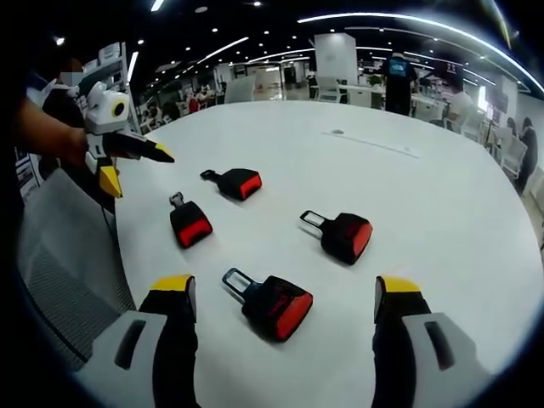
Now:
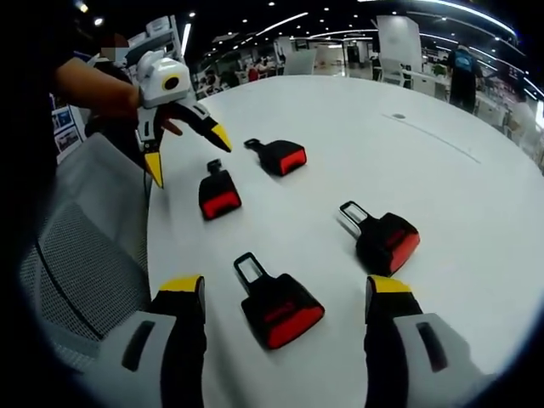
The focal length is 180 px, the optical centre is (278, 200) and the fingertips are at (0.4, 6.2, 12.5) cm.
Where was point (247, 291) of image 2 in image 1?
[241, 301]
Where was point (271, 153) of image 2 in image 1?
[229, 181]
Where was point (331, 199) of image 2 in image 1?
[290, 212]
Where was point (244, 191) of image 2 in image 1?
[211, 218]
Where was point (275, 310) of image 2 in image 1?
[274, 305]
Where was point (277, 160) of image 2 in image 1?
[236, 186]
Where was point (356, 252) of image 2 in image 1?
[322, 249]
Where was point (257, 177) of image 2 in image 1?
[220, 204]
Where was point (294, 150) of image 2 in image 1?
[250, 176]
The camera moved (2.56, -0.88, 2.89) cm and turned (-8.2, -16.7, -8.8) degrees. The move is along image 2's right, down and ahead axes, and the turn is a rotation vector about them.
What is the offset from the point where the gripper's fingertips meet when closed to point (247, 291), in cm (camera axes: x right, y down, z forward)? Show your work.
Match in image 1: (241, 301)
Lens distortion: too large to triangulate
Depth ≈ 14.7 cm
Right of the camera ≈ -2.8 cm
Down from the camera ≈ 8.4 cm
Offset = (right, down, depth) - fingertips = (-2.8, 8.4, 14.7) - (0.4, 6.2, 12.5) = (-3.2, 2.2, 2.2) cm
Between the fingers? no
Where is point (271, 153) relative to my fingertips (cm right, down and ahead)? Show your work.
Match in image 1: (229, 181)
Lens distortion: small
Corrected for the turn = (229, 181) rotated by (8.2, 16.7, 8.8) degrees = (287, 152)
Disparity in x = 287 - 271 = 16 px
Pixels from centre = 287 - 278 = 9 px
Depth = (focal length * move right - pixels from centre * move ahead) / disparity = (180 * 2.56 - 9 * 2.89) / 16 = (460.8 - 26.01) / 16 = 434.79 / 16 = 27.2 cm
Right of the camera = (x - centre x) * depth / focal length = (271 - 278) * 27.2 / 180 = -1.1 cm
Down from the camera = (y - centre y) * depth / focal length = (153 - 200) * 27.2 / 180 = -7.1 cm
Offset = (right, down, depth) - fingertips = (-1.1, -7.1, 27.2) - (0.4, 6.2, 12.5) = (-1.5, -13.3, 14.7) cm
Between the fingers? no
